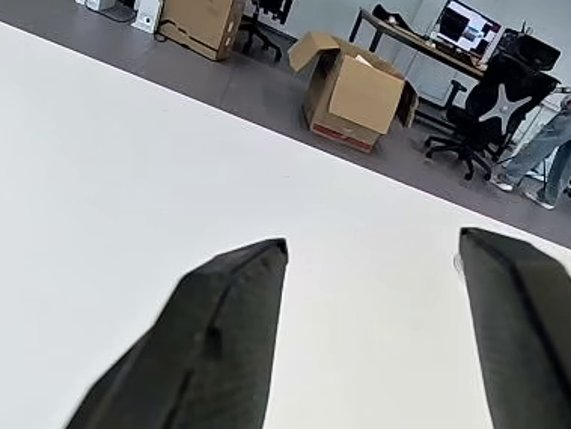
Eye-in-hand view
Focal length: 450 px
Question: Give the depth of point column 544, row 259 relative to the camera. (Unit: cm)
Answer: 6.9 cm

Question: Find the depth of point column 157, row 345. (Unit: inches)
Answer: 2.5 in

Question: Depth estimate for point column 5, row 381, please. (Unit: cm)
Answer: 18.0 cm

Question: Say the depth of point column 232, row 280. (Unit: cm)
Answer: 7.3 cm

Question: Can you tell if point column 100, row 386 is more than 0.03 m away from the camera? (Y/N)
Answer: Y

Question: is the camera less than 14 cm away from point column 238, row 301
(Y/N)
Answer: Y

